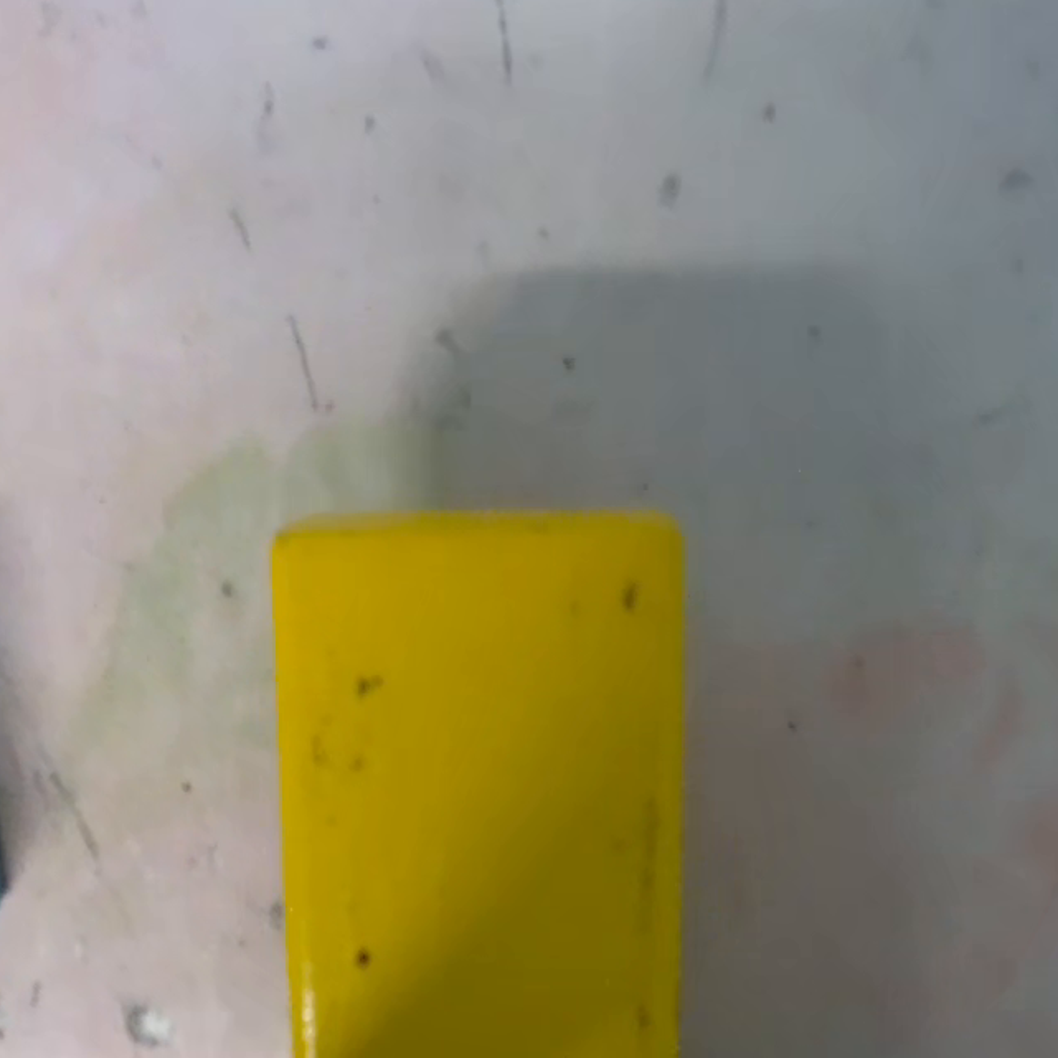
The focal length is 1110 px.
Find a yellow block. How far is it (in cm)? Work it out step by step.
Pixel: (482, 642)
Endpoints: (294, 1015), (677, 1015)
Apparent span = 677 - 294 = 383 px
True span: about 2.8 cm
Distance = focal length * true span / apparent span = 1110 * 2.8 / 383 = 8.1 cm
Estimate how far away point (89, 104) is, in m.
0.109
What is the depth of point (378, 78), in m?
0.104
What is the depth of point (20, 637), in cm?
11.7
